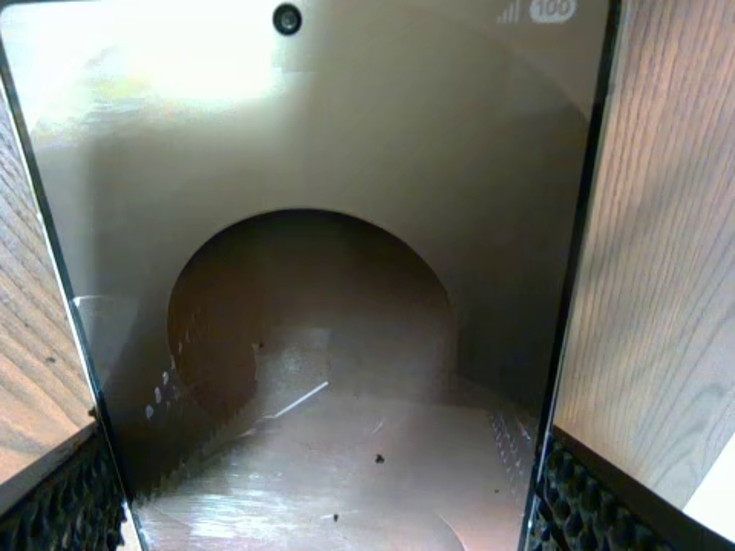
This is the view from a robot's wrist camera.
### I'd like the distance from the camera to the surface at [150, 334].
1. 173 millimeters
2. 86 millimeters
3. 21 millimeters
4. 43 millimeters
2

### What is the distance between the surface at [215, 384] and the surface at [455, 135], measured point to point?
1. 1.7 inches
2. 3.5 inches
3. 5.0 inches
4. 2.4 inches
4

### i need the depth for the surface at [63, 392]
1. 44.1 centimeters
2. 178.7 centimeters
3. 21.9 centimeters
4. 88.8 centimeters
3

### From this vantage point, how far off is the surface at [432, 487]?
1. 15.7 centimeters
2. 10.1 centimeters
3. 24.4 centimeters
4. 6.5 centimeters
2

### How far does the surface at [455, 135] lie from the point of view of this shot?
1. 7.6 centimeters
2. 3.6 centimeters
1

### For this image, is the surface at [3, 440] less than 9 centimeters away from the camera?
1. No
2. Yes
1

